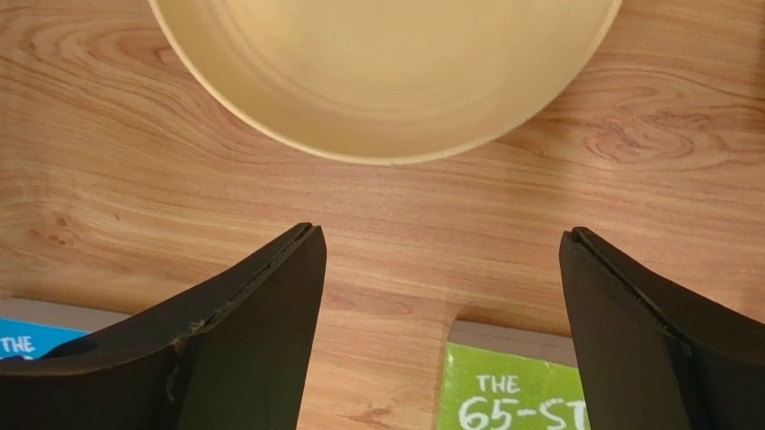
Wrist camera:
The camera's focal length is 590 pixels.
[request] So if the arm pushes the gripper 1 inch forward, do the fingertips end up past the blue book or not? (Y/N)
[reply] N
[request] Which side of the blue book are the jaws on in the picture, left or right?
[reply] Right
